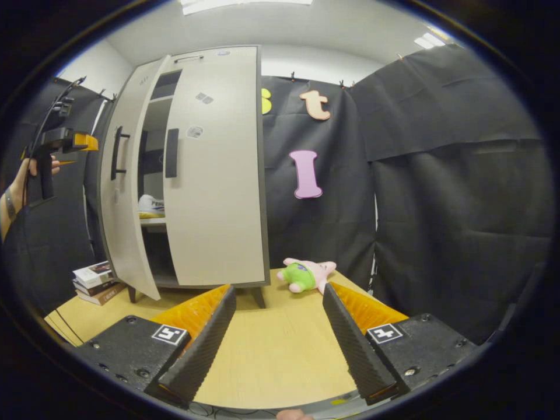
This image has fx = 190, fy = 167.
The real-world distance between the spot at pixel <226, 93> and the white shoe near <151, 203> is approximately 42.8 centimeters.
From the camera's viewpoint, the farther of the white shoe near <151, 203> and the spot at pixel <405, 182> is the spot at pixel <405, 182>.
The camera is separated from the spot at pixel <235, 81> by 43.4 centimeters.
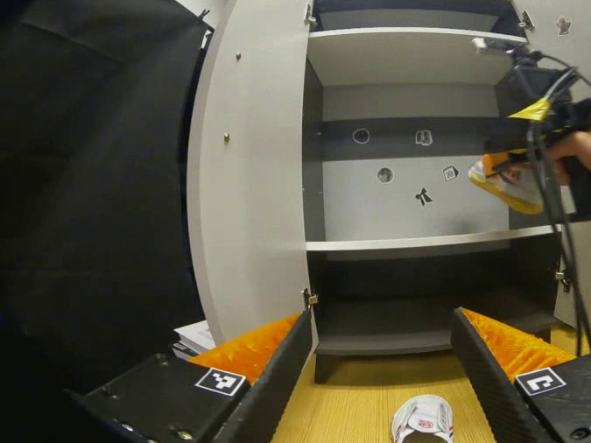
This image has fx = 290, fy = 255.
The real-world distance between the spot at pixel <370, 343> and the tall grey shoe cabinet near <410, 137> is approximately 50.9 centimeters.
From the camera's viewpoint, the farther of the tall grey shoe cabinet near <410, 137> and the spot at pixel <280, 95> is the tall grey shoe cabinet near <410, 137>.
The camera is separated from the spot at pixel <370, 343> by 40.8 centimeters.
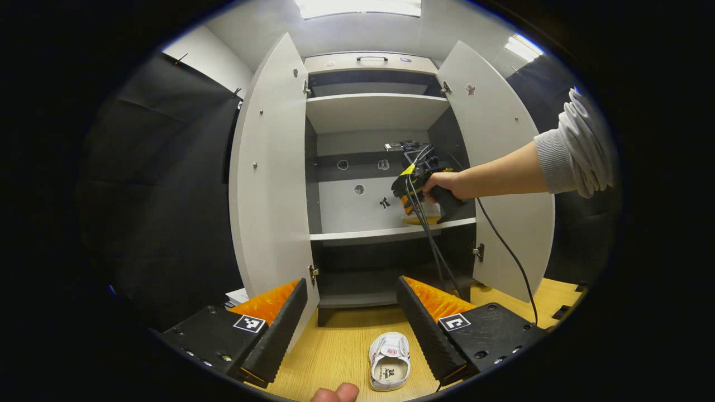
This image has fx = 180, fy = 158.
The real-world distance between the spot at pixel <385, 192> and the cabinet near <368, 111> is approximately 32.9 centimeters.
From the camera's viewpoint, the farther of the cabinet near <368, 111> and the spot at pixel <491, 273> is the cabinet near <368, 111>.
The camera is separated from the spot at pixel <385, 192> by 64.4 centimeters.
